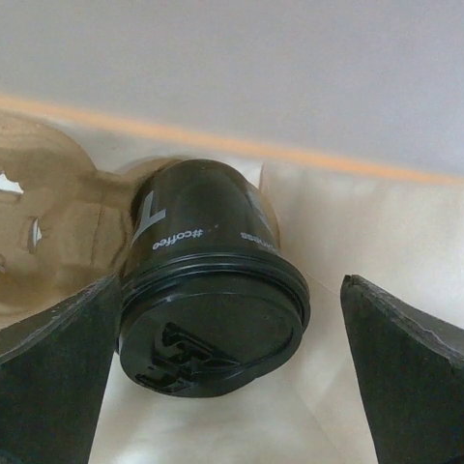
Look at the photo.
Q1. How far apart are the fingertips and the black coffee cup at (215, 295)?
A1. 0.3 inches.

